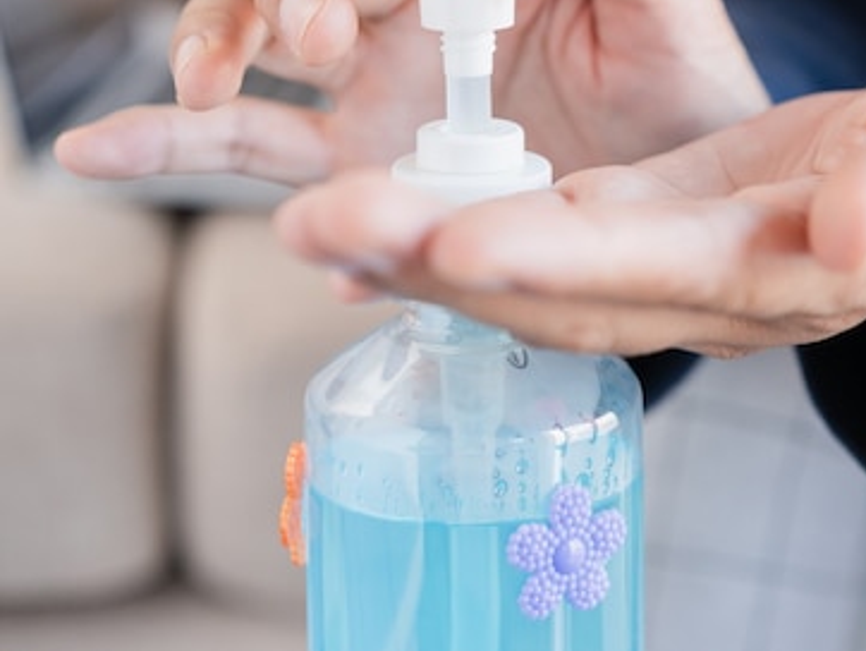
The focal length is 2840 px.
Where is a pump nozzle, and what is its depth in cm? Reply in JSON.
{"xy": [470, 65], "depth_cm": 57.5}
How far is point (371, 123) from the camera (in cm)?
68.7
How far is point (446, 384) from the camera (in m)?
0.60
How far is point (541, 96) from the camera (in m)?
0.71
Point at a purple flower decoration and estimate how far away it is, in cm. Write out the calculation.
Position in the image: (565, 554)
Endpoints: (532, 618), (592, 501)
Size in the image = √((592 − 532)² + (618 − 501)²) = 131 px
Actual size ≈ 2.7 cm
Depth = focal length × actual size / size in the image = 2840 × 2.7 / 131 = 58.5 cm
